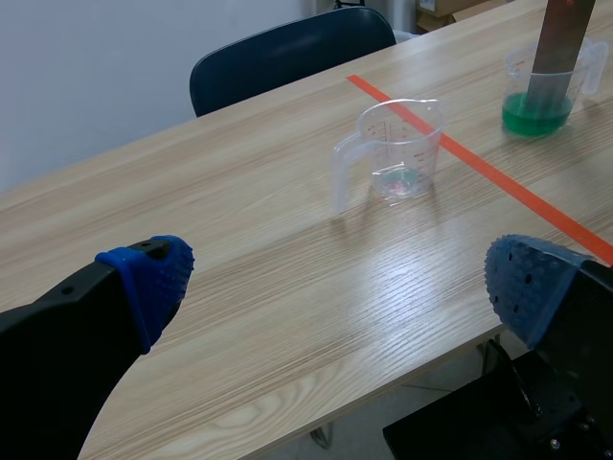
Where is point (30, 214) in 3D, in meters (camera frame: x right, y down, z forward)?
(-0.428, -0.035, 0.570)

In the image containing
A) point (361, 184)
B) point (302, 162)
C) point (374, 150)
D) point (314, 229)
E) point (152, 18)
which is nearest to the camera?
point (374, 150)

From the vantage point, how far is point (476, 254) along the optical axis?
0.364 metres

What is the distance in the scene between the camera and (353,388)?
0.297m

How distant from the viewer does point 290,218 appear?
0.452 m

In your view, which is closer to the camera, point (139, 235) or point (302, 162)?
point (139, 235)

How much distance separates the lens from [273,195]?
0.490 metres

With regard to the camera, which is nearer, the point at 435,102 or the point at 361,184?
the point at 435,102

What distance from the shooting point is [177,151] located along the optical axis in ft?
2.031

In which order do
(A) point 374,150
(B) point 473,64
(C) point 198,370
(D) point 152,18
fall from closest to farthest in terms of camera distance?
(C) point 198,370, (A) point 374,150, (B) point 473,64, (D) point 152,18

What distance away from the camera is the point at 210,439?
290mm

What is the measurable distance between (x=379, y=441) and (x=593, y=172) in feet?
2.521

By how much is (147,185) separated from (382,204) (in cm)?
35.6

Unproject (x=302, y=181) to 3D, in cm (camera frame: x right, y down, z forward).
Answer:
(-1.0, -7.4, 49.9)

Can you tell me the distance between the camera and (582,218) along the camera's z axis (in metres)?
0.369

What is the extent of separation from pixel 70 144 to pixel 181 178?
362 mm

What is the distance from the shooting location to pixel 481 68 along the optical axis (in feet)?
2.045

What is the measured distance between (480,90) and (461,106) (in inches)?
2.21

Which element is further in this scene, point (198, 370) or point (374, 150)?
point (374, 150)

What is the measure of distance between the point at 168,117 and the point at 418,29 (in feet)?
6.883

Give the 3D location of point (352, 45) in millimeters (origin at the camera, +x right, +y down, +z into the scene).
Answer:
(89, -394, 769)

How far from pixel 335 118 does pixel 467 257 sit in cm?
33.4

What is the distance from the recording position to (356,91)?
2.136 feet
